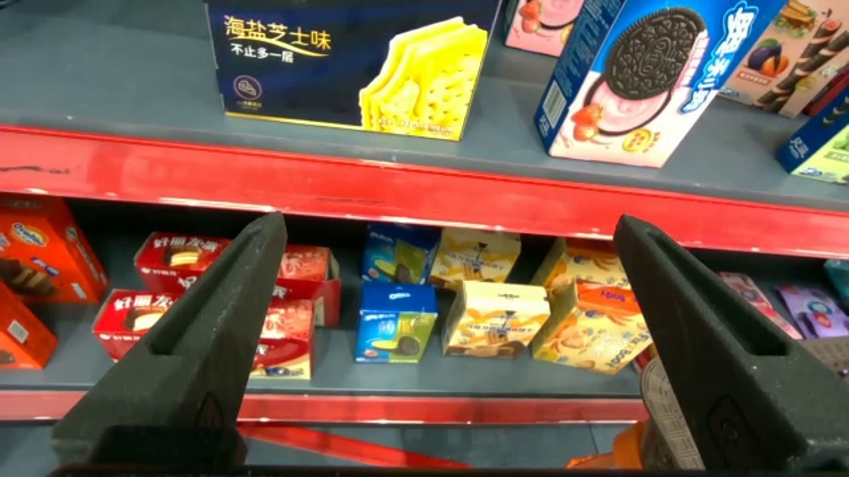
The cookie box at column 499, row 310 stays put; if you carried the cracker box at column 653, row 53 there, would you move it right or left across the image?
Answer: left
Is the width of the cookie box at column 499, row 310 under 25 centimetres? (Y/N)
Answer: Y
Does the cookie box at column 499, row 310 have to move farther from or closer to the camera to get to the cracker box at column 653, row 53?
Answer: closer
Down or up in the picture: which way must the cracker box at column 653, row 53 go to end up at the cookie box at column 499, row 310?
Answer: down
